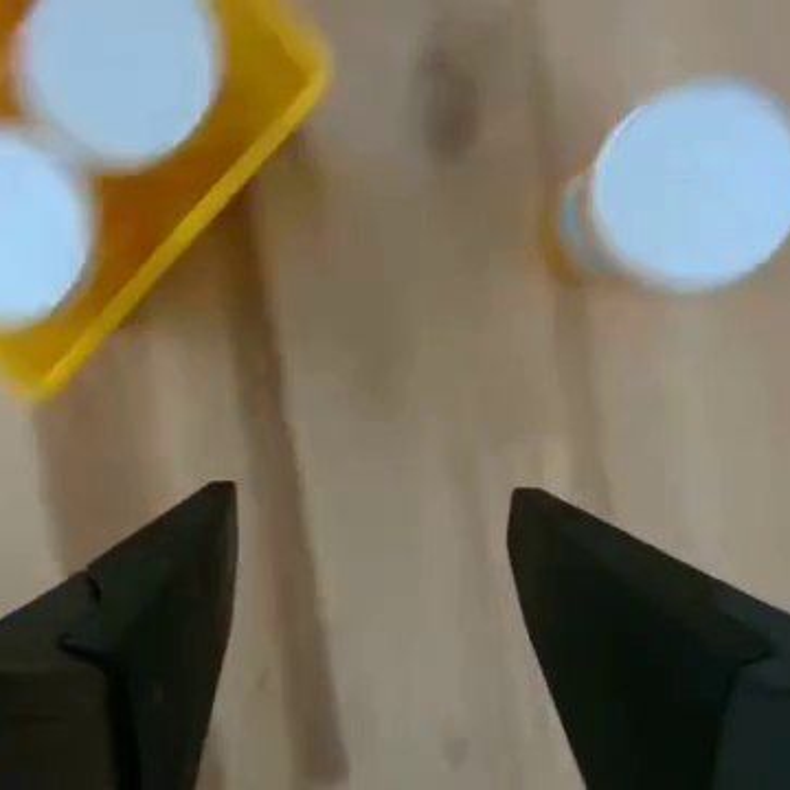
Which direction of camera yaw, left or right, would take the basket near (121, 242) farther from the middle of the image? right
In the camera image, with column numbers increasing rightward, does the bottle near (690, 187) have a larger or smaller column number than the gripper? larger
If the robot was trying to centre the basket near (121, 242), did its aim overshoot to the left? no
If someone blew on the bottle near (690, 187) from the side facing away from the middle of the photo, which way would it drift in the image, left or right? left
